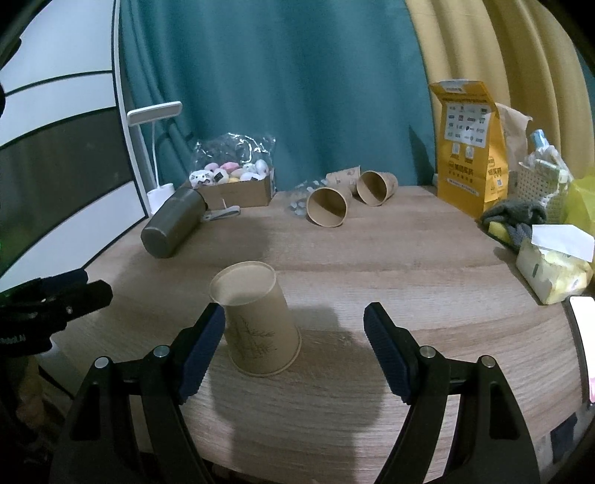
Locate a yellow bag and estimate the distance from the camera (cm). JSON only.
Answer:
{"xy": [470, 142], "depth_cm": 29.7}

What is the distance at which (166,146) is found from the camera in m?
0.565

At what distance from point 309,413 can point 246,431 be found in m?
0.052

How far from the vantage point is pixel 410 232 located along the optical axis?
346mm

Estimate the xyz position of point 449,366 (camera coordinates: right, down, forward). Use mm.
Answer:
(55, 43, 59)

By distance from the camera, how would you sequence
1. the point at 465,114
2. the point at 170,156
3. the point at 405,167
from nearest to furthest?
the point at 465,114 → the point at 405,167 → the point at 170,156

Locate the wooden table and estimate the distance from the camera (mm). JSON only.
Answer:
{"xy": [409, 268], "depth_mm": 271}

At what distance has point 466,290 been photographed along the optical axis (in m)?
0.213

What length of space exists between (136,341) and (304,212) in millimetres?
380

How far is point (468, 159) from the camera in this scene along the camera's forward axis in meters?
0.316

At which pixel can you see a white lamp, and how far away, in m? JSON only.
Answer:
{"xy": [160, 197], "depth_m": 0.601}

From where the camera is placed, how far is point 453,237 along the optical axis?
1.015 feet

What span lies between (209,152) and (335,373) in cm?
58.3

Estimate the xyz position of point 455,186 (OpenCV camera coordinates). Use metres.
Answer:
(0.332, -0.118, 0.378)

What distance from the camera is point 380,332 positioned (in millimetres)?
91

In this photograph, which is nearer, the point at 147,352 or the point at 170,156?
the point at 147,352

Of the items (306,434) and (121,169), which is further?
(121,169)

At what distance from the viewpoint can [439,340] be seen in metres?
0.173

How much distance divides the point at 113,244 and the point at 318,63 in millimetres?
708

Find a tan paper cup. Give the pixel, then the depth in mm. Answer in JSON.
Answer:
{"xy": [257, 320], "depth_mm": 156}

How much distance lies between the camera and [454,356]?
152 mm

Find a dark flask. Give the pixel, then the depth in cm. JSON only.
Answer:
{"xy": [173, 227], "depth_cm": 37.5}
